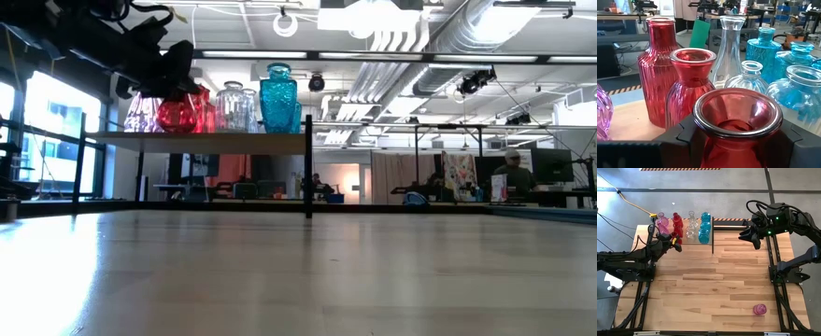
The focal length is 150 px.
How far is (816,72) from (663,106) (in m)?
0.16

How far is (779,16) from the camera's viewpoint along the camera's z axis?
5080 millimetres

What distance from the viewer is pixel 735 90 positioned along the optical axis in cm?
9.0

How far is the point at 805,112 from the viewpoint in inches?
4.79

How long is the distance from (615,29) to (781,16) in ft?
16.27

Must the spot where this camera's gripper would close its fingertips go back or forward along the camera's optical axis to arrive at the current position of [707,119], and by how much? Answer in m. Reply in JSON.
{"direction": "back", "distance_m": 0.027}

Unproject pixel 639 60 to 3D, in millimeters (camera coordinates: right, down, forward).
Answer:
(-76, -27, 173)

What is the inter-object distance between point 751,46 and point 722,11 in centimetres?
342.3

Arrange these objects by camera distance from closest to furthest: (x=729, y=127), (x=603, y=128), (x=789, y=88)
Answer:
(x=729, y=127)
(x=789, y=88)
(x=603, y=128)

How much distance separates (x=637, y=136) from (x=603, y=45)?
2.63 metres

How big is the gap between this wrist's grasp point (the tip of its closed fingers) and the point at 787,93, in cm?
5.8

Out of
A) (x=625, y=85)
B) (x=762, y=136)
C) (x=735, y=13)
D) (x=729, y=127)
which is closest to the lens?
(x=762, y=136)

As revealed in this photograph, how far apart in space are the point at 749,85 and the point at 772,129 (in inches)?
4.62

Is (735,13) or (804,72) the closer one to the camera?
(804,72)

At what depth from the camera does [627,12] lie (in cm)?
275.9

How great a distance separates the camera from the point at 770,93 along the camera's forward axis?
14.1 centimetres

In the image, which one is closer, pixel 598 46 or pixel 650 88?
pixel 650 88

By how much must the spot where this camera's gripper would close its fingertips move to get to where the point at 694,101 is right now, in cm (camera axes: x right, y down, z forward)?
(-2.9, -0.6, 1.9)

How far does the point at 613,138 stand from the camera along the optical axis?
18.3cm

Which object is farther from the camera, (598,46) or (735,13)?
(735,13)

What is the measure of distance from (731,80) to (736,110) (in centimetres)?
10.6

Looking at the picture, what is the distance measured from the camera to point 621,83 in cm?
226.0

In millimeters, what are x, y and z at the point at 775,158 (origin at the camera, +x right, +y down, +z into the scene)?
(32, 36, 71)

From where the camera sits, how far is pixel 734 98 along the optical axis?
9.0cm

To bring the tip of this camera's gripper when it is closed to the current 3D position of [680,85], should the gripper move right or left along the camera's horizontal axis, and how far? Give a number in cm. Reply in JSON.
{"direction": "left", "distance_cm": 4.1}

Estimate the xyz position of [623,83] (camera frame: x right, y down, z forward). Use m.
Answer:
(-1.231, -0.009, 2.261)

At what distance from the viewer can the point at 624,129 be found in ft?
0.64
